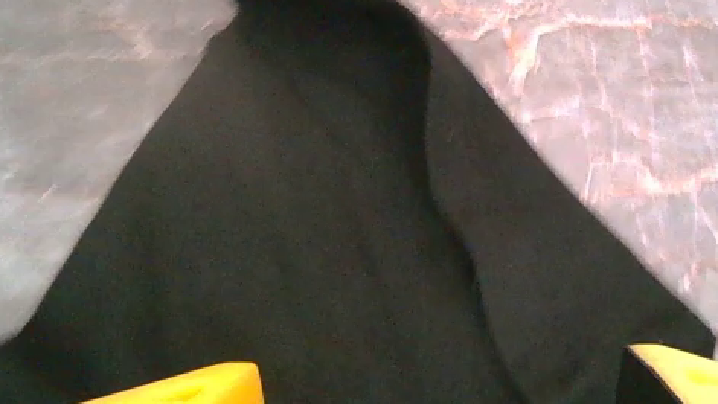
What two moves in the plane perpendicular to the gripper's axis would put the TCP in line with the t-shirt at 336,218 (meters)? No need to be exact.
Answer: Left: 0.03 meters; down: 0.03 meters.
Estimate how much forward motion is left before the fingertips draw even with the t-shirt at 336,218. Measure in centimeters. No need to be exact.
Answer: Around 10 centimeters.
